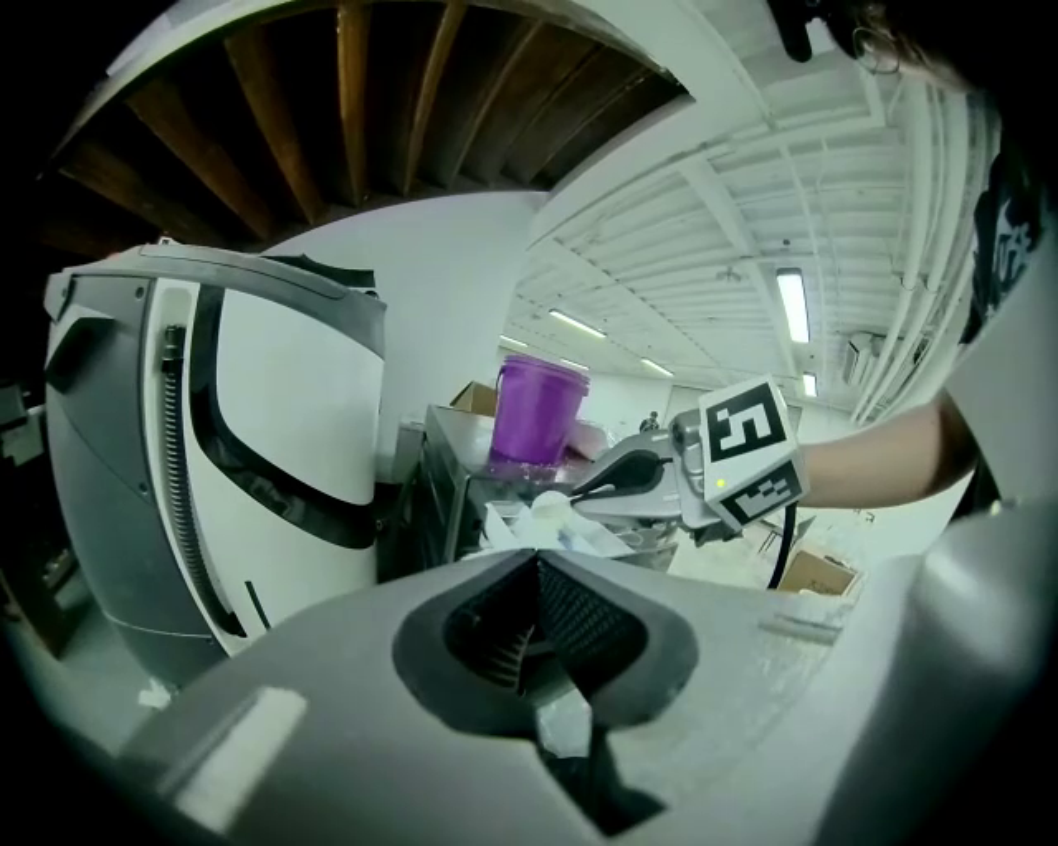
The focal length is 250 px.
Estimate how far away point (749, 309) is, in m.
2.091
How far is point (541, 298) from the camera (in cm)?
377.2
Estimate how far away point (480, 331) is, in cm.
173.4
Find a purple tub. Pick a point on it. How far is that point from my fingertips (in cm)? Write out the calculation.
Where the fingertips would meet: at (548, 539), depth ≈ 11.0 cm
Purple tub: at (538, 412), depth ≈ 40.0 cm
Forward = object depth − fingertip depth = 40.0 − 11.0 = 29.0 cm
Right of the fingertips ≈ 0.3 cm
Down from the fingertips ≈ -7.4 cm
Total distance = √(forward² + right² + down²) = √(29.0² + 0.3² + (-7.4)²) = 29.9 cm
